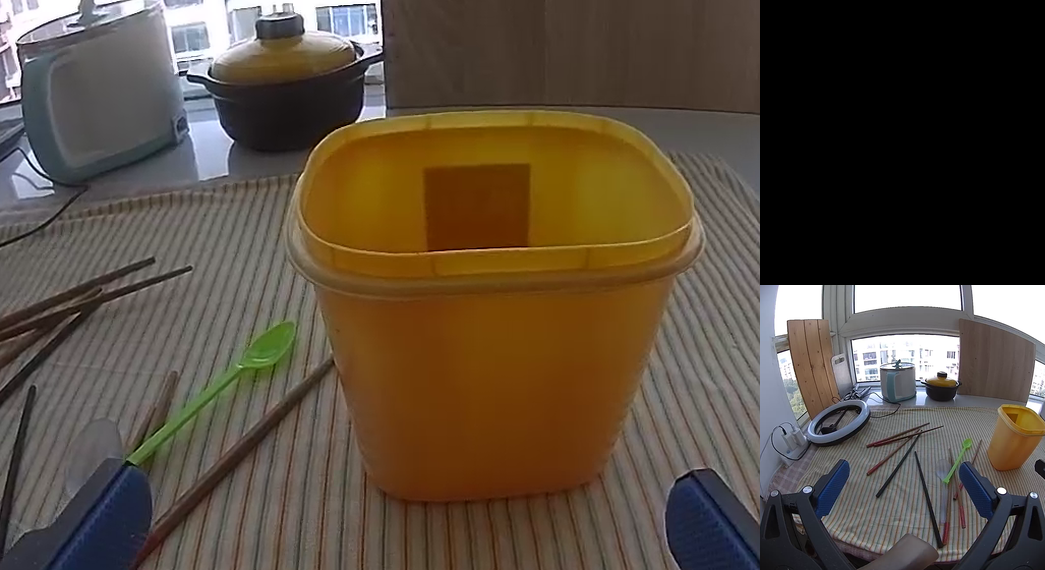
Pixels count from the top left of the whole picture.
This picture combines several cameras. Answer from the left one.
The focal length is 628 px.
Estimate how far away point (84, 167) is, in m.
0.56
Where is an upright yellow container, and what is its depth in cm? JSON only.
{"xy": [489, 347], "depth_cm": 20.2}
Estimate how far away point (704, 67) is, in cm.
64.5
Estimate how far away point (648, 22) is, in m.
0.62
